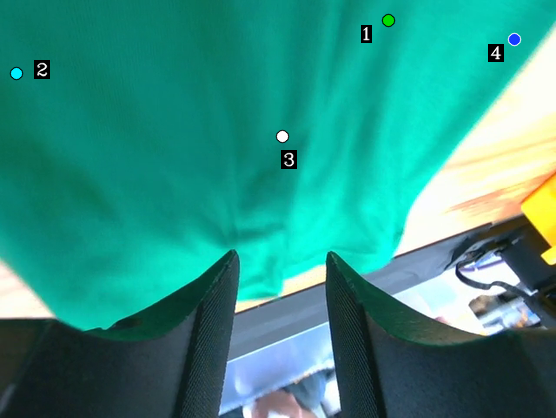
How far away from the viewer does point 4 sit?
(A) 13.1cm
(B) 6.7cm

(A) 13.1cm

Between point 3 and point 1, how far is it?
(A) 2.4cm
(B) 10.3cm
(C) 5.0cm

(C) 5.0cm

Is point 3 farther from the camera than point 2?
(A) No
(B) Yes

(B) Yes

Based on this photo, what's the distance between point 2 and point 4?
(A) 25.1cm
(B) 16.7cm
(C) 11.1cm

(B) 16.7cm

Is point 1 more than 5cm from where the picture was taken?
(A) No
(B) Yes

(B) Yes

